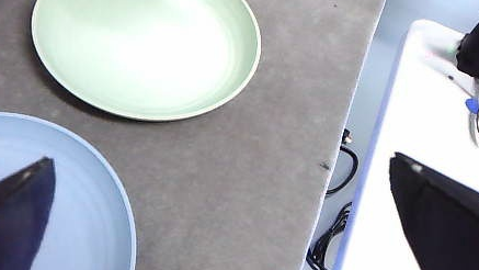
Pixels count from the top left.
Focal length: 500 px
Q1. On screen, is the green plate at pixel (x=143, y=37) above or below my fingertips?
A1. above

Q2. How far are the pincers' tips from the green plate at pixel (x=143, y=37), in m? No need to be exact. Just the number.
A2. 0.35

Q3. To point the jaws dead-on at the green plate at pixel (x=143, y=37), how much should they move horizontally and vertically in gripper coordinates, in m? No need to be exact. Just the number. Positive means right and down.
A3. -0.08, 0.06

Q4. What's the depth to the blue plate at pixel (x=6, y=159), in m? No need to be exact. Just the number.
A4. 0.35

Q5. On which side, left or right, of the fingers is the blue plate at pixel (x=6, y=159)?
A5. left

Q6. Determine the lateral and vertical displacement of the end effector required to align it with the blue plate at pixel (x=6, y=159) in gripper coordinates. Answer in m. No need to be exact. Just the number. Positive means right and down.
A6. -0.15, 0.11

